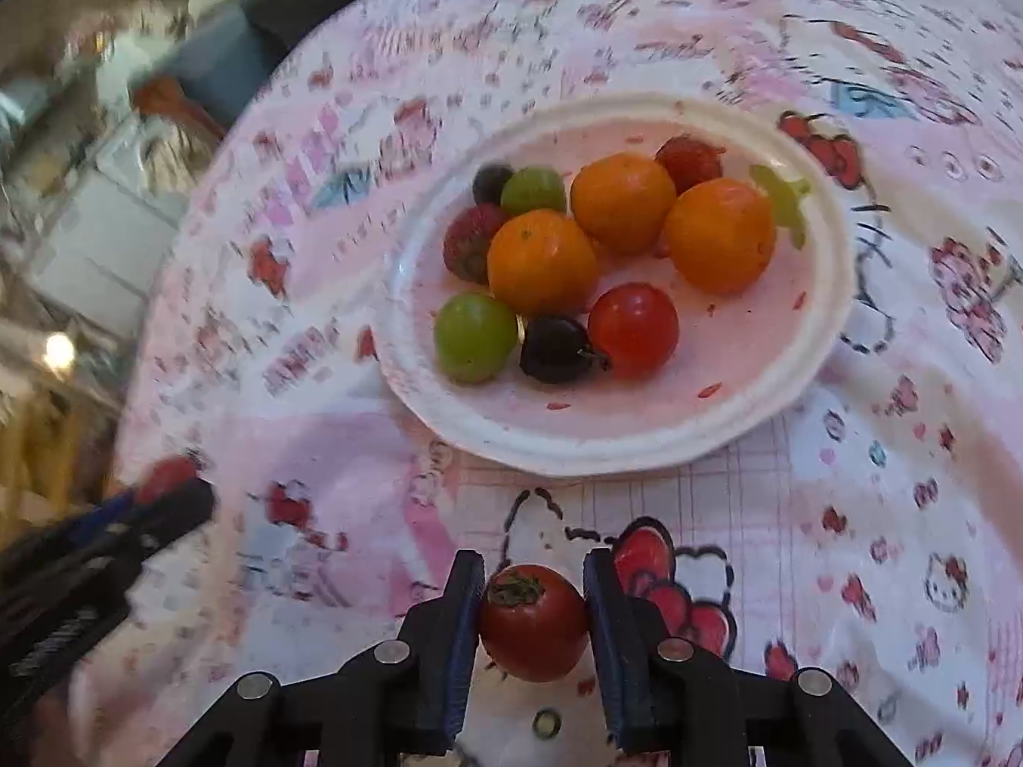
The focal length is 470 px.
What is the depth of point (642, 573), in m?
0.14
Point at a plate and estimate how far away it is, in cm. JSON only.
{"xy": [747, 354], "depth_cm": 14.7}
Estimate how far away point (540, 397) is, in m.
0.17
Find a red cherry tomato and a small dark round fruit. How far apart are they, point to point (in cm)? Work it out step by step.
Red cherry tomato: at (634, 320), depth ~ 14.7 cm
Small dark round fruit: at (558, 354), depth ~ 16.2 cm
Gap across the image ~ 2.6 cm
Depth gap = 16.2 - 14.7 = 1.5 cm
Straight-line distance = sqrt(gap across the image**2 + depth gap**2) = sqrt(2.6**2 + 1.5**2) = 3.0 cm
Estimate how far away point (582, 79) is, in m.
0.22
